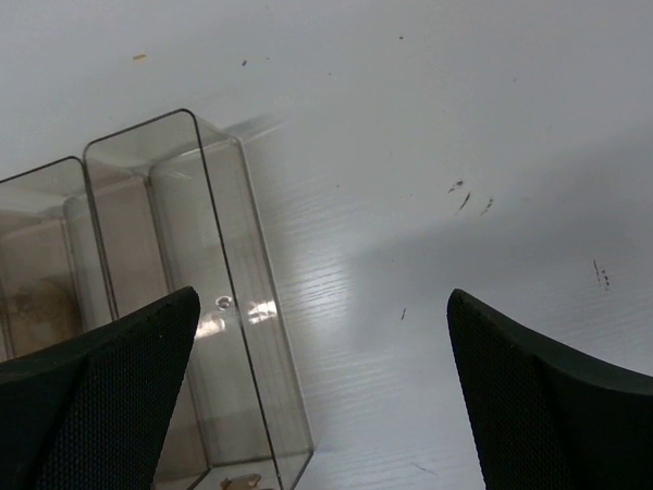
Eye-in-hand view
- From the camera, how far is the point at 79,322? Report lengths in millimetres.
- 329mm
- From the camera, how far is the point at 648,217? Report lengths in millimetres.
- 241mm
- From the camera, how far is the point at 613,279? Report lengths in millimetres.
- 244mm
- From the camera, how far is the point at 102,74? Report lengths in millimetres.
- 330mm
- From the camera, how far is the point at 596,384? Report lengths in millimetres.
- 67mm
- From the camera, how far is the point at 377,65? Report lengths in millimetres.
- 280mm
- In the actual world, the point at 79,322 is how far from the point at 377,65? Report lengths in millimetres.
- 288mm
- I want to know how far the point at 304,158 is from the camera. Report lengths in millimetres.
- 291mm
